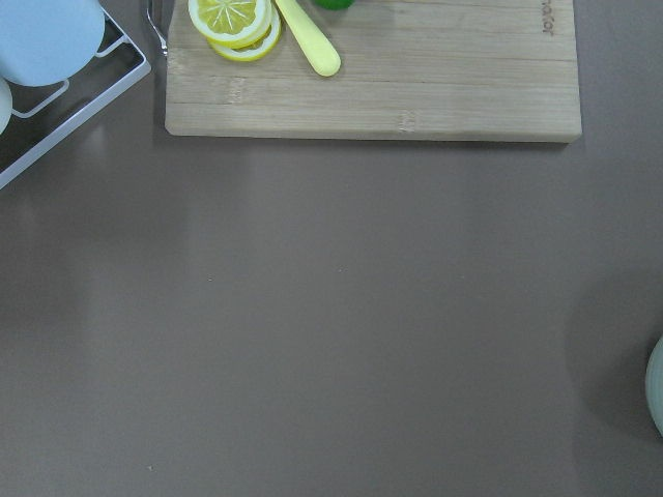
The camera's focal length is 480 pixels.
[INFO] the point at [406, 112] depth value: 14.8 in
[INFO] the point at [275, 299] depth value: 14.6 in
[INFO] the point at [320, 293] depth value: 14.7 in
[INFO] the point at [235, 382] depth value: 14.2 in
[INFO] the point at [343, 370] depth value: 14.5 in
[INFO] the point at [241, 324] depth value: 14.4 in
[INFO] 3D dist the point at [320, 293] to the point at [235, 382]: 3.6 in
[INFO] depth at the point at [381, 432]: 14.4 in
